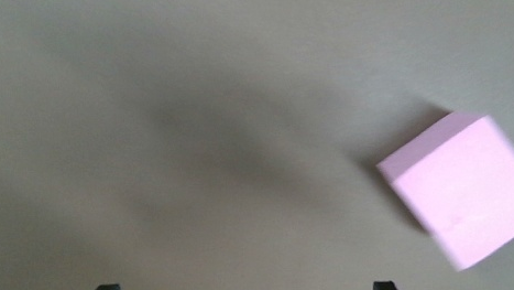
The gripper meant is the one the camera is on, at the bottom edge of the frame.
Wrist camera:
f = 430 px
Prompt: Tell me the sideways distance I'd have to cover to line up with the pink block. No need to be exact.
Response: 11 centimetres right.

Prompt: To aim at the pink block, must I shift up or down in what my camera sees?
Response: Up, in its own frame.

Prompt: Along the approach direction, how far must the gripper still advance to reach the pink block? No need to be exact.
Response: Roughly 7 centimetres ahead of the tips.

